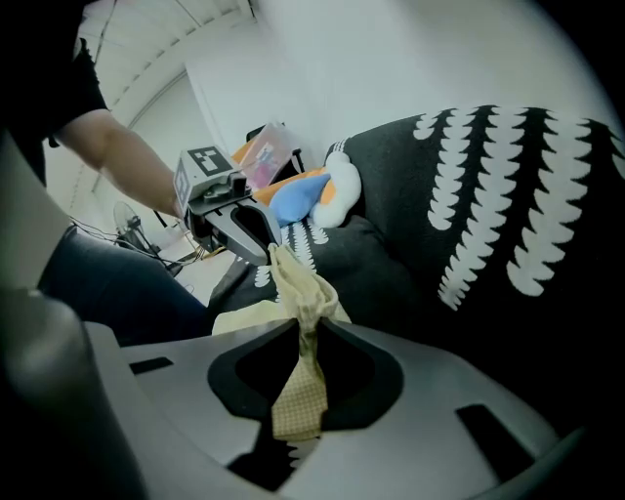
The camera's distance to the spot at (263,275) comes out to 40.4 centimeters.
The spot at (411,153) is at a depth of 20.3 centimeters.
As the crow flies, the spot at (435,146) to the spot at (359,268) is 26.8 centimeters.
The straight-line distance between the spot at (198,134) and the spot at (263,275) is 223.0 centimeters.
The direct distance between the spot at (411,153) and the spot at (258,157) works out to 121.5 centimeters.
